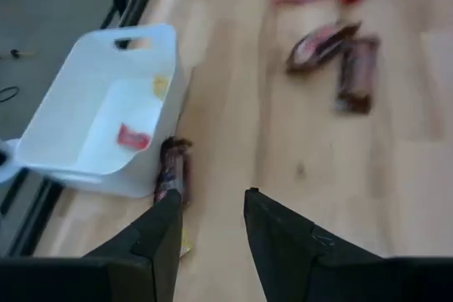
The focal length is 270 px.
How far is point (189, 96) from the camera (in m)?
0.360
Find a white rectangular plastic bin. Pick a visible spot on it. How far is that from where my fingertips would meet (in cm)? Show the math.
Where the fingertips would meet: pixel (214, 201), depth ≈ 11.0 cm
White rectangular plastic bin: pixel (100, 96), depth ≈ 38.5 cm
Ahead = object depth - fingertip depth = 38.5 - 11.0 = 27.5 cm
Right of the fingertips ≈ -13.7 cm
Down from the fingertips ≈ -10.0 cm
Straight-line distance = sqrt(ahead^2 + right^2 + down^2) = sqrt(27.5^2 + (-13.7)^2 + (-10.0)^2) = 32.3 cm
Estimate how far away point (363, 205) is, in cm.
24.3
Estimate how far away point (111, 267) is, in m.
0.037
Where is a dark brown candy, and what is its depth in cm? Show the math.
Location: (318, 46)
Opposite edges: (287, 66), (359, 22)
Span in the image = sqrt((359 - 287)^2 + (66 - 22)^2) = 84 px
Physical span ≈ 9.8 cm
Distance from the camera = focal length * physical span / span in the image = 270 * 9.8 / 84 = 31.5 cm
